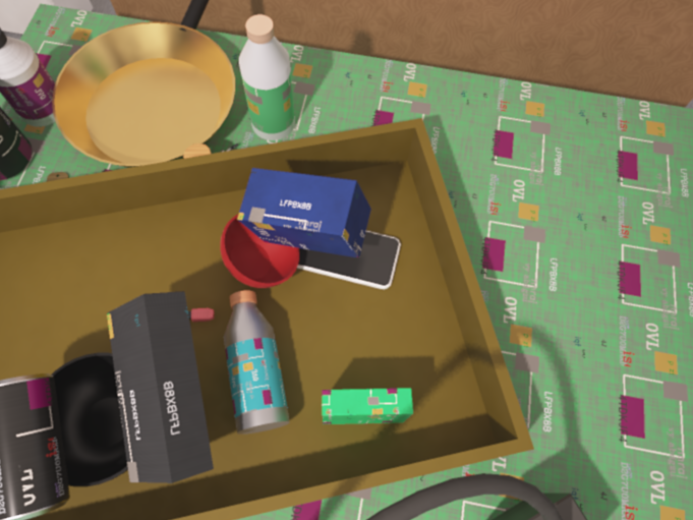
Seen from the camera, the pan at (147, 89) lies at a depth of 30 inches.
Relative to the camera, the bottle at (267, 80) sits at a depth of 25 inches.
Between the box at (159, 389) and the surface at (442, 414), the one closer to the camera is the box at (159, 389).
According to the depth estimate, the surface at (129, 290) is 26 inches from the camera.
